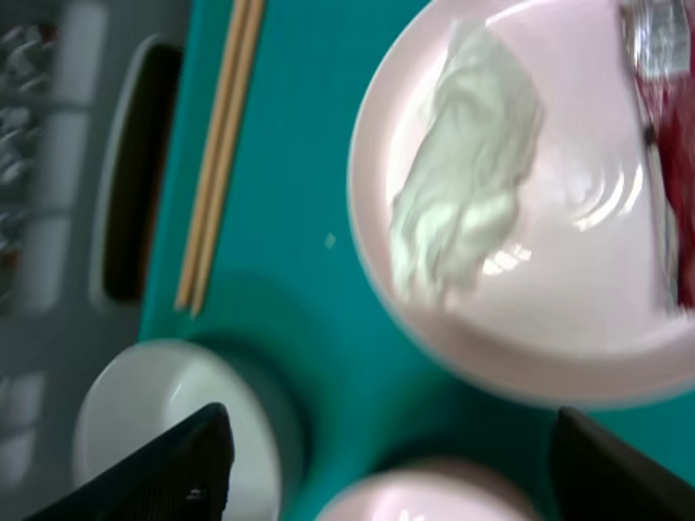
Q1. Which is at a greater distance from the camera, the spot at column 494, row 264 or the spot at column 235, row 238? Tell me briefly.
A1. Farther: the spot at column 235, row 238

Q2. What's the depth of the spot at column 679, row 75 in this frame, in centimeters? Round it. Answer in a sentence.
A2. It's 17 cm away.

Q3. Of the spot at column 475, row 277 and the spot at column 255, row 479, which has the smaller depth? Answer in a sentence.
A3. The spot at column 475, row 277 is closer.

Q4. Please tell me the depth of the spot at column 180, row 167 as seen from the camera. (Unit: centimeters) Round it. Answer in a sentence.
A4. It's roughly 28 cm from the lens.

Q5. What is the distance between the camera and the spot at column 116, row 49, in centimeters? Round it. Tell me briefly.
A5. Close to 25 cm.

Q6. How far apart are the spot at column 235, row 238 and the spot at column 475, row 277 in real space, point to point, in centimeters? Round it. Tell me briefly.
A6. About 14 cm, straight-line.

